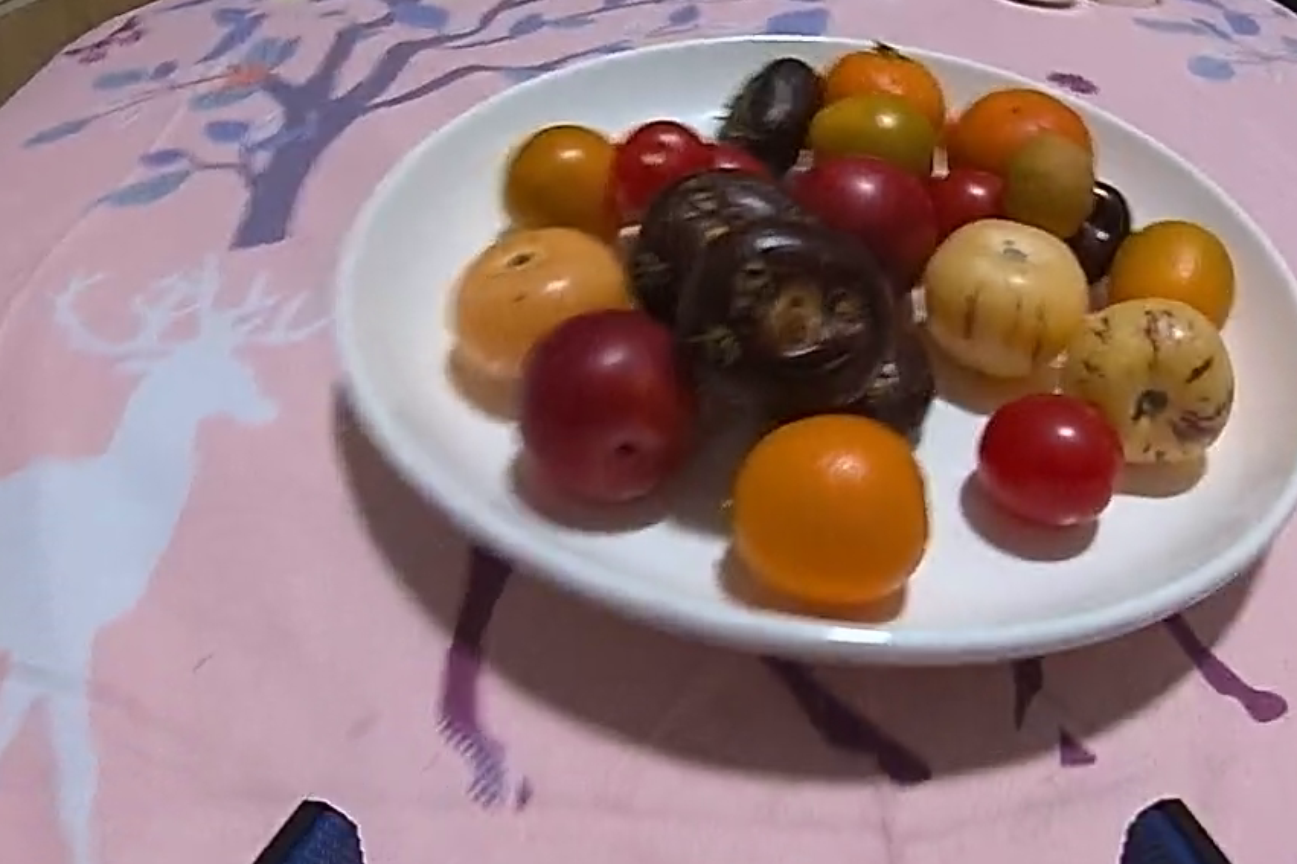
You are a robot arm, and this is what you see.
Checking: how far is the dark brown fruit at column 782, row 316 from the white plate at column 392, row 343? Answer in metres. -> roughly 0.099 metres
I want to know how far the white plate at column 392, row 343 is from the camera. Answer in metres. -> roughly 0.209 metres
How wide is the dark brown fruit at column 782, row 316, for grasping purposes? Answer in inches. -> roughly 1.6 inches
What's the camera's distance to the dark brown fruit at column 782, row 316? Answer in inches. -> roughly 6.7 inches
